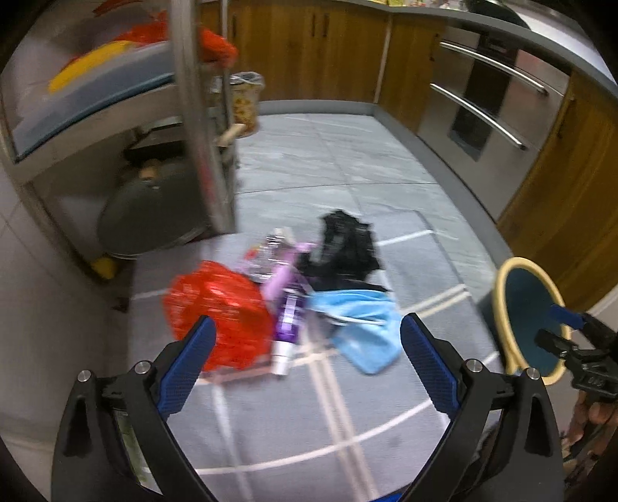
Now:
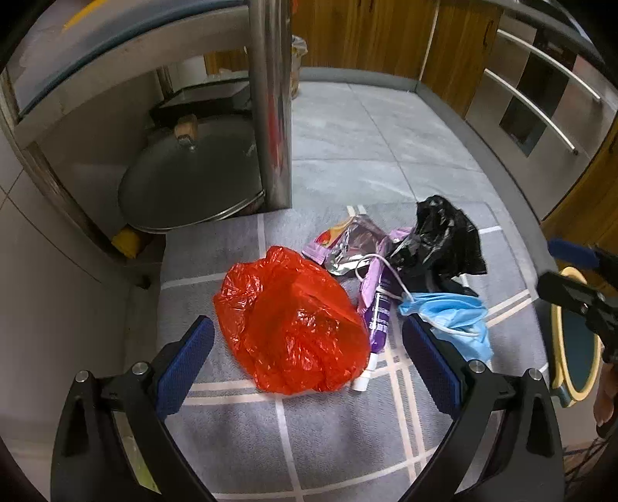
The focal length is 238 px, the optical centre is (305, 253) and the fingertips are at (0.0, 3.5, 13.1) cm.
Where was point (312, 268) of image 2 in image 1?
[233, 276]
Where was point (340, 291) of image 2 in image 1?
[253, 293]
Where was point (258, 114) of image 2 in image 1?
[191, 164]
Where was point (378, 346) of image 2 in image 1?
[295, 338]
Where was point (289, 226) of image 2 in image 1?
[225, 247]
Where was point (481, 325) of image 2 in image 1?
[388, 315]
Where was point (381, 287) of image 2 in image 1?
[291, 289]
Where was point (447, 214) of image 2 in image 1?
[340, 224]
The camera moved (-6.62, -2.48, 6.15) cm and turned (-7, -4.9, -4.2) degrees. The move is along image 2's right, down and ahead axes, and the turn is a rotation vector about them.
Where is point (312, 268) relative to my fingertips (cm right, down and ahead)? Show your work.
In image 1: (233, 276)
Lens distortion: too large to triangulate
Depth ≈ 18.0 cm
Right of the camera = (x − centre x) × depth / focal length = (312 − 305) × 18.0 / 238 = 0.5 cm
Down from the camera = (y − centre y) × depth / focal length = (268 − 253) × 18.0 / 238 = 1.1 cm
Offset = (right, down, depth) − fingertips = (0.5, 1.1, 18.0) − (0.0, 3.5, 13.1) = (0.5, -2.4, 4.9) cm
Would the fingertips close on that exact spot? no
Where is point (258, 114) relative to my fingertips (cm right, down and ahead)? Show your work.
In image 1: (191, 164)
Lens distortion: too large to triangulate
Depth ≈ 18.7 cm
Right of the camera ≈ -4.3 cm
Down from the camera ≈ -12.6 cm
Offset = (right, down, depth) − fingertips = (-4.3, -12.6, 18.7) − (0.0, 3.5, 13.1) = (-4.3, -16.1, 5.6) cm
Would the fingertips close on that exact spot? no
